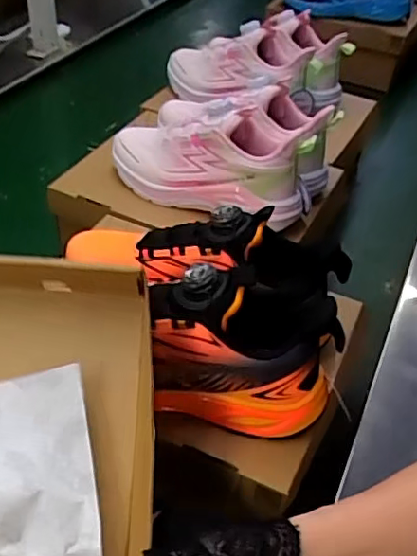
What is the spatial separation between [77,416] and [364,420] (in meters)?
0.348

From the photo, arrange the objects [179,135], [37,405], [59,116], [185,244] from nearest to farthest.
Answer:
[37,405]
[185,244]
[179,135]
[59,116]

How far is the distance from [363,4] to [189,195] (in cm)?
81.2

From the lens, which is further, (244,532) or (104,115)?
(104,115)

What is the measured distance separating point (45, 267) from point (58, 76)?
893 millimetres

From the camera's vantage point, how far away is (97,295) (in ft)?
1.395

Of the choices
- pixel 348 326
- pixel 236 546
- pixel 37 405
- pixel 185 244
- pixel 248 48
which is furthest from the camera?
pixel 248 48

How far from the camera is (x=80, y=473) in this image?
35.7cm

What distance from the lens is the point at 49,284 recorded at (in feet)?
1.400

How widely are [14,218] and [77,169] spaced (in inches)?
9.35

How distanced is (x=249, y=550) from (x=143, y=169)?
0.490m

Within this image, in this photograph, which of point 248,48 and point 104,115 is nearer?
point 248,48

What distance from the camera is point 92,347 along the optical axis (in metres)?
0.424

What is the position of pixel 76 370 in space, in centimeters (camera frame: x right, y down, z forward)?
(-8.9, 6.2, 37.7)

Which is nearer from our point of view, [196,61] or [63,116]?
[196,61]

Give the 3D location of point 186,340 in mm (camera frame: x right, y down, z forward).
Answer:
(-17, 48, 432)

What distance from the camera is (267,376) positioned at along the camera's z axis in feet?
1.422

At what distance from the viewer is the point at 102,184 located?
0.720m

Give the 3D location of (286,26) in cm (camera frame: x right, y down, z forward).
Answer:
(11.5, -36.9, 88.4)

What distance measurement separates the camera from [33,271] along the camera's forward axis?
0.401 m

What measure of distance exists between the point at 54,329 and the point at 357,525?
0.831 feet

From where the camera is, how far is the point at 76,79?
1219 millimetres

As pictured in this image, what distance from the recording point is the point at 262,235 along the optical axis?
1.633ft
